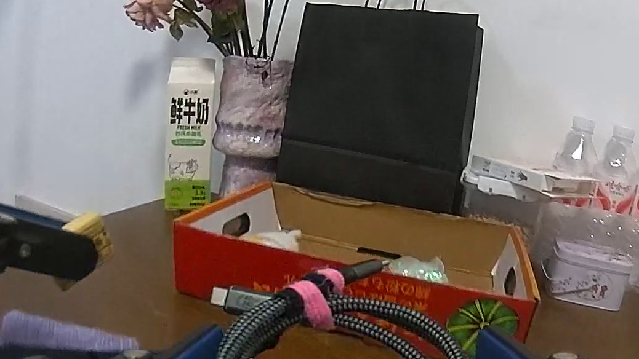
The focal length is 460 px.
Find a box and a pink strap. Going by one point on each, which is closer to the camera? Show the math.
Box: at (191, 74), depth: about 62.2 cm
Pink strap: at (317, 310), depth: about 15.2 cm
Compare the depths: 15.2 < 62.2
Closer: pink strap
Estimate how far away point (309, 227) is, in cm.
60.5
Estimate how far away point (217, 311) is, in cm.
39.5
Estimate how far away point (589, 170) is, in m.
0.577
